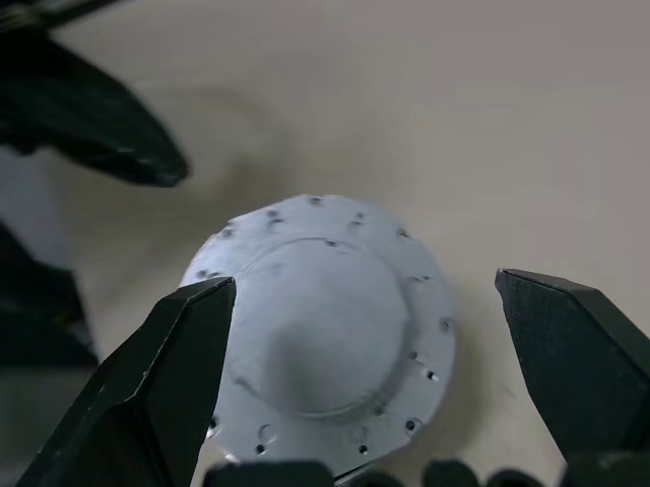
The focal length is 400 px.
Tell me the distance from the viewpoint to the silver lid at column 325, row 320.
Approx. 11.5cm.
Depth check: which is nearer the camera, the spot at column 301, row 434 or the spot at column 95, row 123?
The spot at column 301, row 434.
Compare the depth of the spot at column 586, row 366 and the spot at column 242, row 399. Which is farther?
The spot at column 242, row 399.
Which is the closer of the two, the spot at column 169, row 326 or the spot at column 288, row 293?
The spot at column 169, row 326.
